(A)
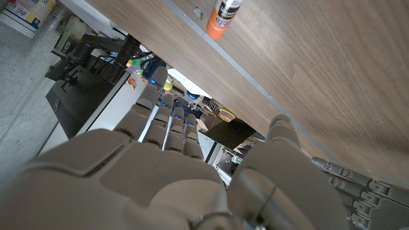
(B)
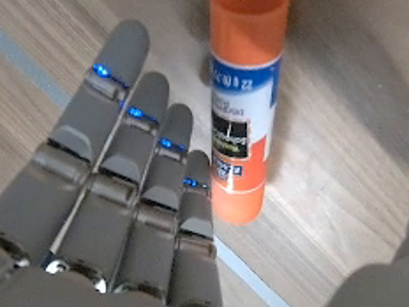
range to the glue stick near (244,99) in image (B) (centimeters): 14
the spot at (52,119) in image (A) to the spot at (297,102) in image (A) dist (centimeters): 225
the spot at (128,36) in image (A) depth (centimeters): 47
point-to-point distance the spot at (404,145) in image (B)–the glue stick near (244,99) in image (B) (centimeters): 7
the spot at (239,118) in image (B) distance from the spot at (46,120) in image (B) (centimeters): 18
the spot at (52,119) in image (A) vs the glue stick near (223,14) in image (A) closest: glue stick near (223,14) in image (A)
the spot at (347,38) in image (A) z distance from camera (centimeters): 14
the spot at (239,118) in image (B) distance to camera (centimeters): 15
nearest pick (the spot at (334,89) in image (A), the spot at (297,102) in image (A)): spot at (334,89) in image (A)
